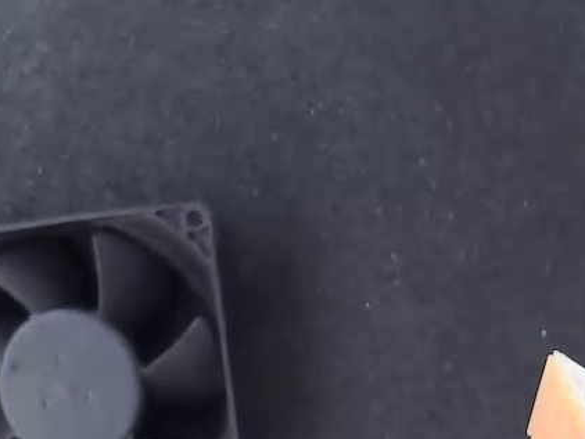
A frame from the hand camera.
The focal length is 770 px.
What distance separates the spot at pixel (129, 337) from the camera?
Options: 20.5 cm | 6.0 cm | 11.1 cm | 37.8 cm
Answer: 20.5 cm
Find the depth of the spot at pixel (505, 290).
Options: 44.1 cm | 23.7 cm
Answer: 23.7 cm
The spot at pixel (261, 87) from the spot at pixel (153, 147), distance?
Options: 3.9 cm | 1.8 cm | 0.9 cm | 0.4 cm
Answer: 3.9 cm
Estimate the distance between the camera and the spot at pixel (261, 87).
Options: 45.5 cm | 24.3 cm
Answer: 24.3 cm
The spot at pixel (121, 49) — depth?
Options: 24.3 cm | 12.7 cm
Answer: 24.3 cm
